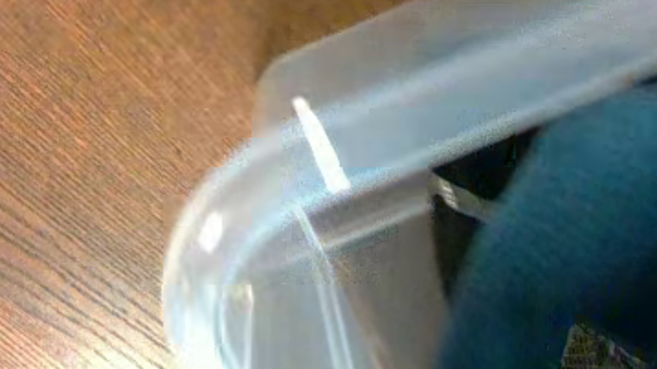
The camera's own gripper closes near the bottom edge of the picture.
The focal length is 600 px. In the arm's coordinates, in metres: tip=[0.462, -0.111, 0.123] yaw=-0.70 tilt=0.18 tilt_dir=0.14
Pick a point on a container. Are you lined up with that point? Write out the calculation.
Container: pixel (307, 311)
Spot straight below the gripper: (236, 124)
Error right in the image ≈ 0.029 m
Error up in the image ≈ -0.081 m
Image right, in the arm's axes = (cos(yaw), sin(yaw)) = (cos(-0.70), sin(-0.70)) = (0.765, -0.644)
Image up, in the arm's axes = (-sin(yaw), cos(yaw)) = (0.644, 0.765)
Move = error right · image right + error up · image up = 0.029 · (0.765, -0.644) + (-0.081) · (0.644, 0.765) = (-0.030, -0.081) m
Goal = tip + move = (0.462, -0.111) + (-0.030, -0.081) = (0.432, -0.192) m
Distance to move = √((-0.030)² + (-0.081)²) = 0.086 m
Lined up (within 0.02 m)? 0.086 ≥ 0.02, so no
